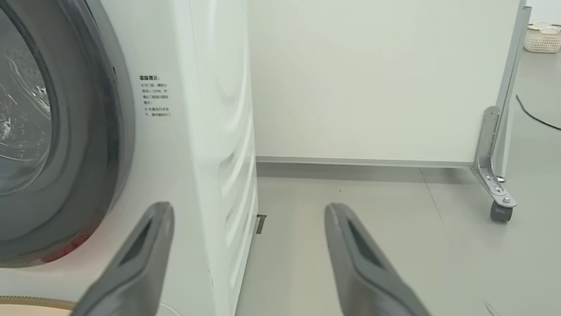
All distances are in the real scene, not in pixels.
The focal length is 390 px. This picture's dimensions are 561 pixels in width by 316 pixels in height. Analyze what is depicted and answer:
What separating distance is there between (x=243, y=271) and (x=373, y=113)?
20.54 inches

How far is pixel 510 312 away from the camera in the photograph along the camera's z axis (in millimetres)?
683

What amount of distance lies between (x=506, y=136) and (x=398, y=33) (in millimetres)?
359

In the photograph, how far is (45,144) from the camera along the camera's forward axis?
46.2 cm

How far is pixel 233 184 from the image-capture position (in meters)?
0.64

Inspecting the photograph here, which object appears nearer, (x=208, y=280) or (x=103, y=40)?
(x=103, y=40)

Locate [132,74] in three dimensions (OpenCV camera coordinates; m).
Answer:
(-0.154, -0.086, 0.400)

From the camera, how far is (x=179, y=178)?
445 millimetres

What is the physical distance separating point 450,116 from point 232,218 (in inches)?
24.91

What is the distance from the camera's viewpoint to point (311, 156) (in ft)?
3.54

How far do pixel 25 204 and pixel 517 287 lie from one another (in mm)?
835

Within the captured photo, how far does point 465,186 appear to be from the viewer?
1105 millimetres

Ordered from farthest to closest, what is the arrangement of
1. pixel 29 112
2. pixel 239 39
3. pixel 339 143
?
pixel 339 143 → pixel 239 39 → pixel 29 112

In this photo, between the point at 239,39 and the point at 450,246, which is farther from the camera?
the point at 450,246

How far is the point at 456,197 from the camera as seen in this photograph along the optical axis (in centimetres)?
104.9

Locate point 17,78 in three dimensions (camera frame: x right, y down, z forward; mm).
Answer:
(-312, -96, 438)

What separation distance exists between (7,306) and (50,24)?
42.4cm

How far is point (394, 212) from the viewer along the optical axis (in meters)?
1.00

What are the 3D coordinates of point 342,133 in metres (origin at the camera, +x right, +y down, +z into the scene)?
(0.154, -0.059, 1.041)

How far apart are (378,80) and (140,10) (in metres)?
0.70

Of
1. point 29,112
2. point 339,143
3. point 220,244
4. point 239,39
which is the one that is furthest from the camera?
point 339,143

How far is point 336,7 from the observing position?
0.92m

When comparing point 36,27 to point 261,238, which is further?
point 261,238
